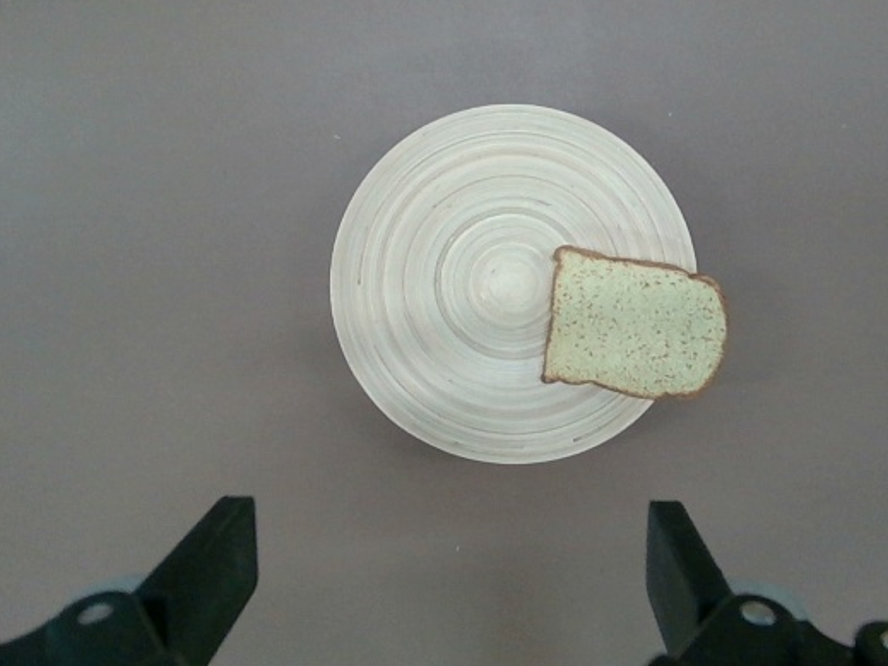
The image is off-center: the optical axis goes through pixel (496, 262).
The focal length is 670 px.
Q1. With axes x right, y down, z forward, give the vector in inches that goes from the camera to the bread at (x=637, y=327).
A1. (4.4, 2.1, 20.9)

